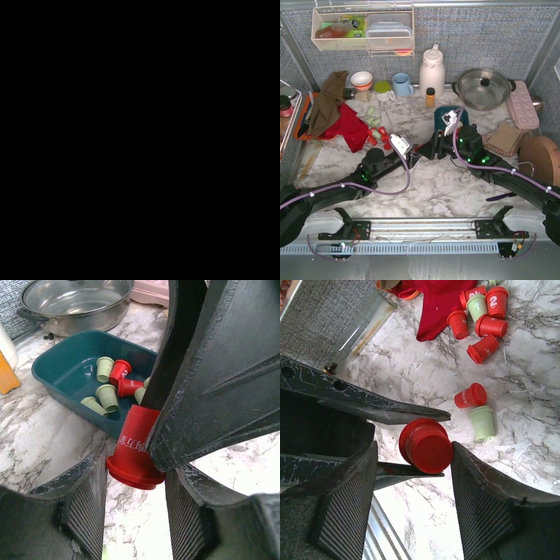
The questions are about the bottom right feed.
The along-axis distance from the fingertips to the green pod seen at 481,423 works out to 118 mm.
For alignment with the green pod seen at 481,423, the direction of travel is right.
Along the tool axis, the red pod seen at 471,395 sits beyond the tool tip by 161 mm.
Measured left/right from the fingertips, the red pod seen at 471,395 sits 84 mm right.
